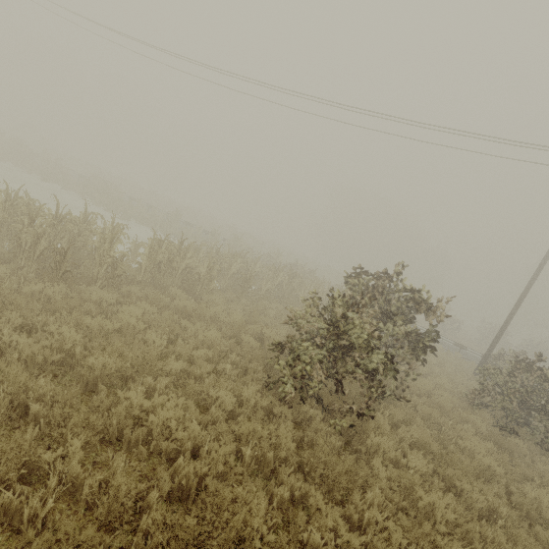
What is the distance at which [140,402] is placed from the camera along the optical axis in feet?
14.9

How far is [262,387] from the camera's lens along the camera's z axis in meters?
7.10

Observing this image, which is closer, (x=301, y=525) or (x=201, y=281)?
(x=301, y=525)

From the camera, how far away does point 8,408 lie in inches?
153

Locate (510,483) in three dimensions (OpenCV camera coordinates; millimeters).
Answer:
(5407, 4807, 6846)

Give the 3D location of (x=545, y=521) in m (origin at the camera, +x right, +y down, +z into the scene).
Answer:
(5.92, 5.41, 6.46)

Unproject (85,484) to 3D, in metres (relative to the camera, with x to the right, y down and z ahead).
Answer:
(-2.03, 2.28, 3.36)

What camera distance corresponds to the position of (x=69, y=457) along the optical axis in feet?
11.5

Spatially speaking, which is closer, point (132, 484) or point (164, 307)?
point (132, 484)

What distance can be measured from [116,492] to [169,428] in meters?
1.10

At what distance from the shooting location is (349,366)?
6.20 m

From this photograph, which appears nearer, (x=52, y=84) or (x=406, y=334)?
(x=406, y=334)

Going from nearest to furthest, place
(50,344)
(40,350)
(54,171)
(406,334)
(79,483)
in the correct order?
1. (79,483)
2. (40,350)
3. (50,344)
4. (406,334)
5. (54,171)

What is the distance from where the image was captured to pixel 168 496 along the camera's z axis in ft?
12.2

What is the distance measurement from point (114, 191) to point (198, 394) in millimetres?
25611

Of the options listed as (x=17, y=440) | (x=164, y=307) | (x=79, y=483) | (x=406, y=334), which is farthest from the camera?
(x=164, y=307)

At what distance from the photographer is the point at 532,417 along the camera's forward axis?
414 inches

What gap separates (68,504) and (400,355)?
807cm

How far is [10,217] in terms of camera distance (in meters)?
8.69

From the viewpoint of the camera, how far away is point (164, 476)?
11.8 ft
